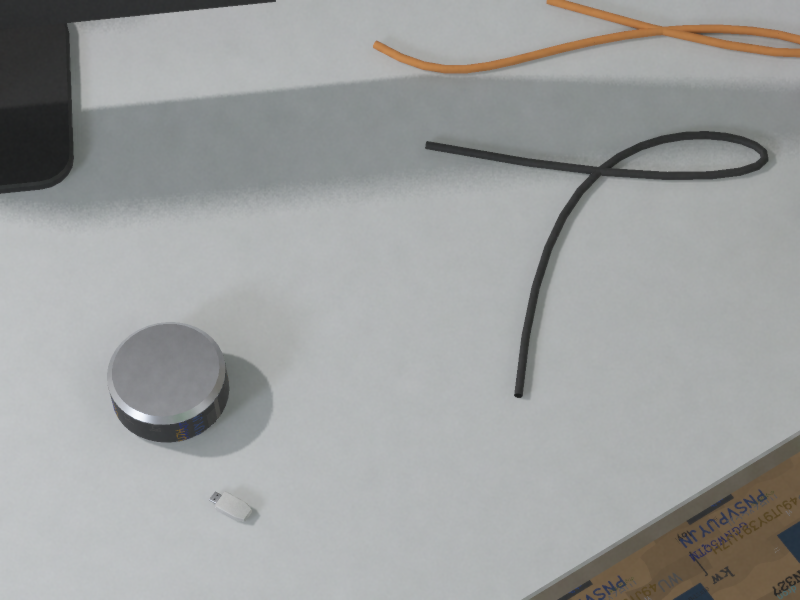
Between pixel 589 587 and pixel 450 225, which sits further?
pixel 589 587

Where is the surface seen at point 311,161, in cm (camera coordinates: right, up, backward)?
(-6.7, 10.4, -239.0)

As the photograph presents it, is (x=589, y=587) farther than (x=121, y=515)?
Yes

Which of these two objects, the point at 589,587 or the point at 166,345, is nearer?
the point at 166,345

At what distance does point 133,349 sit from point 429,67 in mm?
339

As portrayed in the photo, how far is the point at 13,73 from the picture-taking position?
7.998 ft

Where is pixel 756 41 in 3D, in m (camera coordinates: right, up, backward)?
(0.273, 0.198, -2.427)

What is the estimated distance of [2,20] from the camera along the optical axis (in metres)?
2.342

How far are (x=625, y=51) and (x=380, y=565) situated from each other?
0.475 m

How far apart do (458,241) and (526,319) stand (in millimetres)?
88

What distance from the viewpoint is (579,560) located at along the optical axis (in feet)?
7.209

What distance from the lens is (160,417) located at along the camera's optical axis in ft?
7.341

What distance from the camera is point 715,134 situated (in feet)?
7.793

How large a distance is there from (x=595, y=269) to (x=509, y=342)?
8.8cm

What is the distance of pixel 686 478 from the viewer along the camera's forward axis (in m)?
2.227

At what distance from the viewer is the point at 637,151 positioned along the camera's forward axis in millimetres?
2374

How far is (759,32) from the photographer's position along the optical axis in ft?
7.955
